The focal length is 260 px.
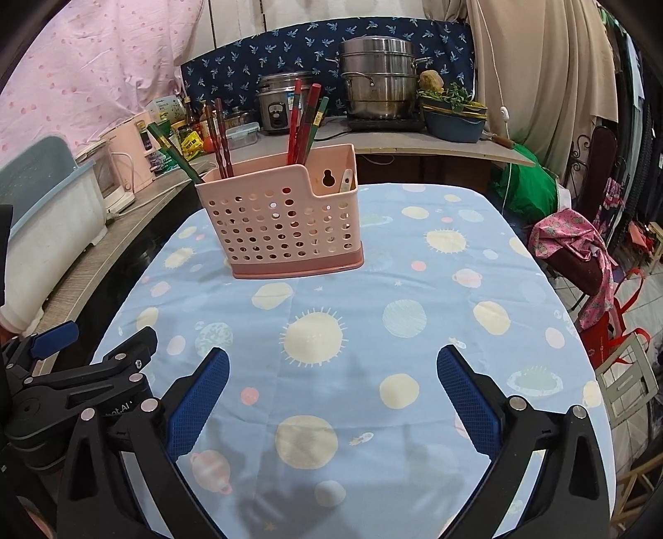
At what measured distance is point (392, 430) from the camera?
184mm

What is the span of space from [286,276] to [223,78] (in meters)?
1.251

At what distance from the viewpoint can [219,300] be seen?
319mm

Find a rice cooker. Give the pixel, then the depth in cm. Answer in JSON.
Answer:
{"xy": [282, 104], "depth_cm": 78.6}

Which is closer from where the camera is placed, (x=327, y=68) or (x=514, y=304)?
(x=514, y=304)

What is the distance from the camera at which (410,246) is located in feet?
1.153

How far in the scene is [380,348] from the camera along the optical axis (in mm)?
243

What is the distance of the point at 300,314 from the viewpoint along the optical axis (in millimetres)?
287

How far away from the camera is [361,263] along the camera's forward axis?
334mm

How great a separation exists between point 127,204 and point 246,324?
22.20 inches

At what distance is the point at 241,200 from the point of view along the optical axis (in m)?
0.264

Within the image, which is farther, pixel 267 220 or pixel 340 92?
pixel 340 92

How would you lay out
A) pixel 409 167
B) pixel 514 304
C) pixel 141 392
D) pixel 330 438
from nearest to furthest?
pixel 141 392, pixel 330 438, pixel 514 304, pixel 409 167

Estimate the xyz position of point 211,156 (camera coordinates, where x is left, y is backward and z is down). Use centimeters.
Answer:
(46.3, -82.4, -46.7)

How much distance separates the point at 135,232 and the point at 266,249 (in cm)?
34.2

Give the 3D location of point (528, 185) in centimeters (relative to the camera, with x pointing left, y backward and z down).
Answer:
(-74.3, -71.7, -35.3)

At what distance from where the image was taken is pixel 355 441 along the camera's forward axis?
181 mm

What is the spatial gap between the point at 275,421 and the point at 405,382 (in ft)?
0.404
